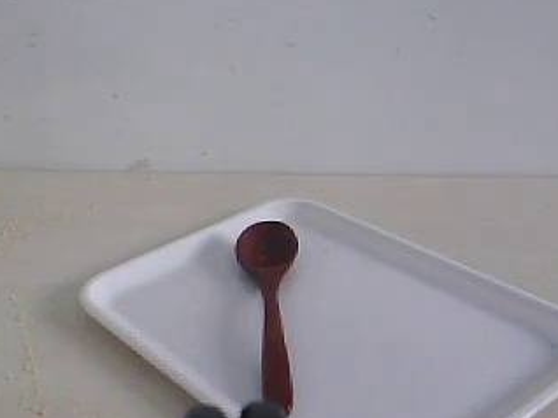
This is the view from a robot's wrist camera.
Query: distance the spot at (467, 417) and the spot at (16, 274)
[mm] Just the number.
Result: 310
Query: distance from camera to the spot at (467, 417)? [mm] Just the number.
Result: 430
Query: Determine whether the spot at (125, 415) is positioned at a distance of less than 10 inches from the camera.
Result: no
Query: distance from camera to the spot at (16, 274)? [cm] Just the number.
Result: 57.3
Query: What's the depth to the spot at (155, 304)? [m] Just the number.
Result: 0.528
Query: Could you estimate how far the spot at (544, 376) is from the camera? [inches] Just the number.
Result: 17.8
